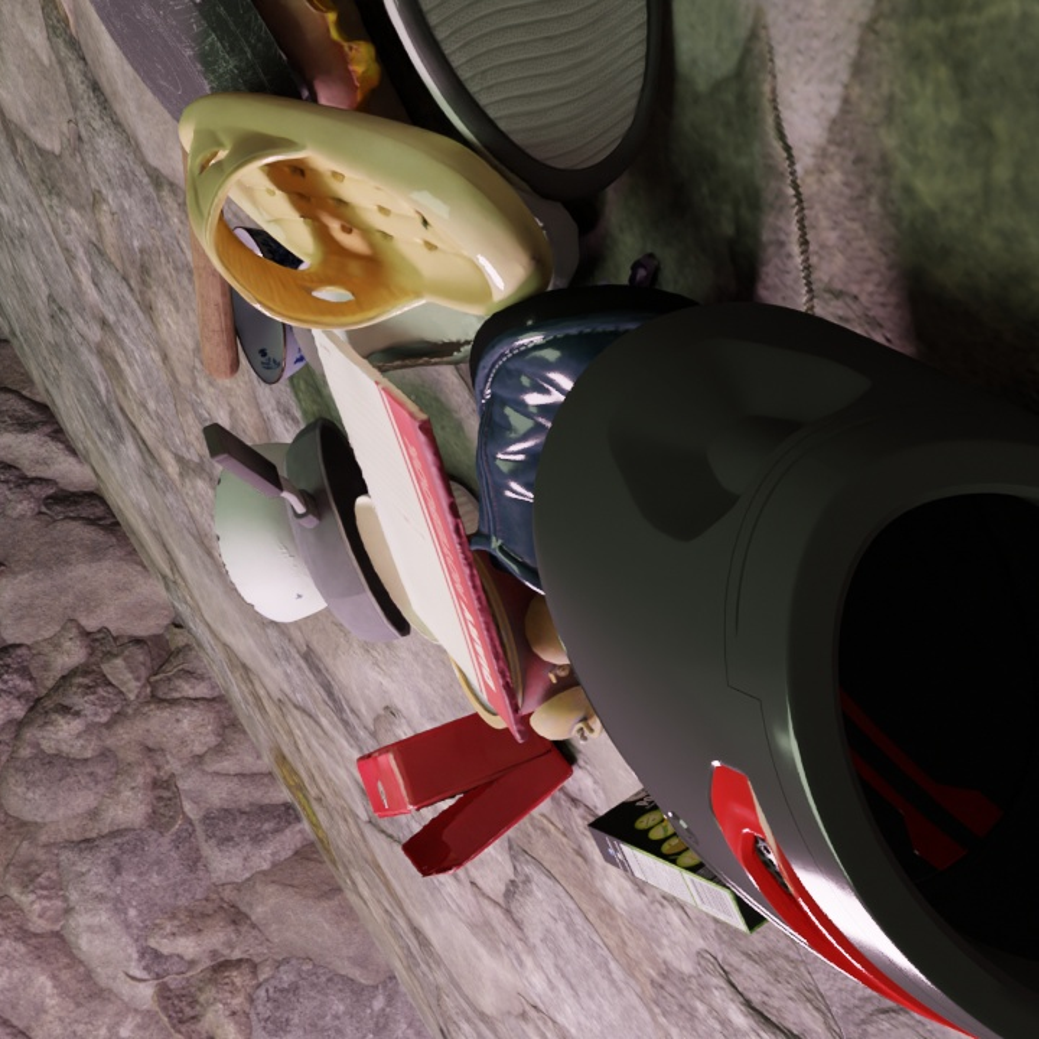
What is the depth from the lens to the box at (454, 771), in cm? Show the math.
Edge pixels: (407, 857), (558, 744)
Actual span across the view ≈ 14.7 cm
Span in the image = √((558 − 407)² + (857 − 744)²) = 189 px
Focal length ≈ 1320 px
Depth = focal length × actual span ÷ span in the image = 1320 × 14.7 ÷ 189 = 102.7 cm
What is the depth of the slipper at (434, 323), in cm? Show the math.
Edge pixels: (315, 369), (565, 207)
Actual span across the view ≈ 15.4 cm
Span in the image = √((565 − 315)² + (369 − 207)²) = 298 px
Depth = focal length × actual span ÷ span in the image = 1320 × 15.4 ÷ 298 = 68.2 cm
